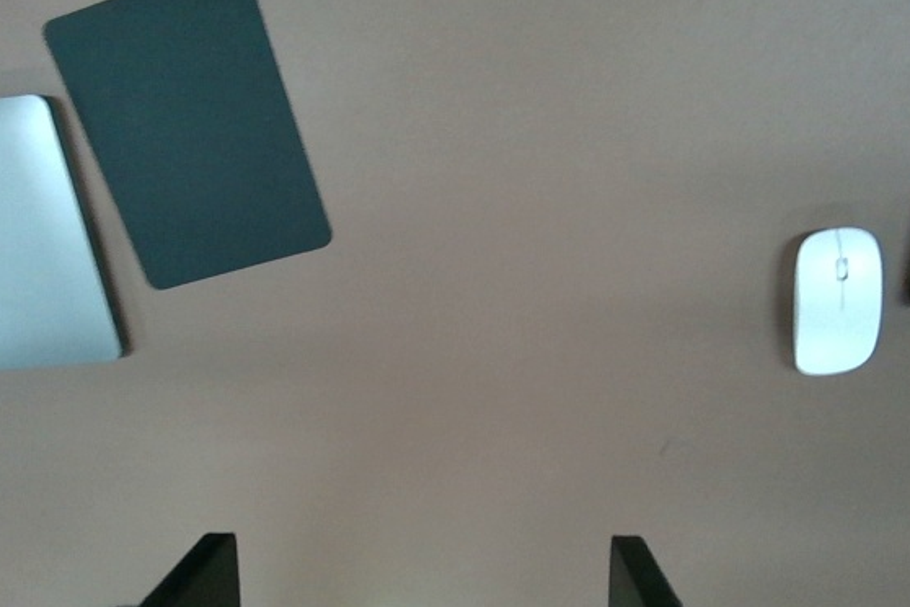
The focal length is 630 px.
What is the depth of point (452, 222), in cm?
48.0
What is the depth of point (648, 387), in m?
0.511
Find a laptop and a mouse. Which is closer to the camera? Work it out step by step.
Laptop: pixel (22, 294), depth ≈ 51.7 cm
Mouse: pixel (837, 315), depth ≈ 45.6 cm
Comparison: 45.6 < 51.7
Closer to the camera: mouse
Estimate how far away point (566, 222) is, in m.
0.474
